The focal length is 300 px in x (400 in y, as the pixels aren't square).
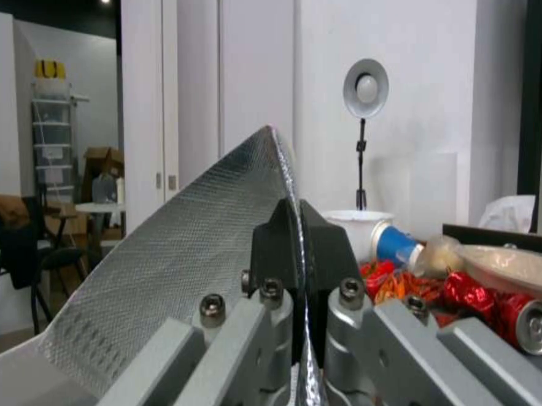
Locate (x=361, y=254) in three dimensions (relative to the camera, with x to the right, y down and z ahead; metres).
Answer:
(0.231, 0.099, 0.762)

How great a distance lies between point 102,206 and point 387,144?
2.16 metres

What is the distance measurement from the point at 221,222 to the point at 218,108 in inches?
53.97

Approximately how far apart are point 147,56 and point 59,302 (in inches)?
84.65

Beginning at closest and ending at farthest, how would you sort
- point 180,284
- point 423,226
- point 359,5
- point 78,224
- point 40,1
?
point 180,284 < point 423,226 < point 359,5 < point 78,224 < point 40,1

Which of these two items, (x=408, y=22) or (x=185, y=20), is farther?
(x=185, y=20)

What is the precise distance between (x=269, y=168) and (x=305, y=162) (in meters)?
1.42

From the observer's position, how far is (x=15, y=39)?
9.269 ft

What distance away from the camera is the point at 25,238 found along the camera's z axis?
6.615 feet

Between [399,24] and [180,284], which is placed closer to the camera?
[180,284]

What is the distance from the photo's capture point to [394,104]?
3.513ft

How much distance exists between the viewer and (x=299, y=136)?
5.312ft

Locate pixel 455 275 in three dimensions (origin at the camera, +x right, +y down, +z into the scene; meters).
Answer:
(0.292, 0.086, 0.470)

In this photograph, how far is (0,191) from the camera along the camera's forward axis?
2714mm

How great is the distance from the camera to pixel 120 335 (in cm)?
16.7

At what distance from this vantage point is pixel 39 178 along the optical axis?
3250mm

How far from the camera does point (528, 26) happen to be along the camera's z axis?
0.82 meters
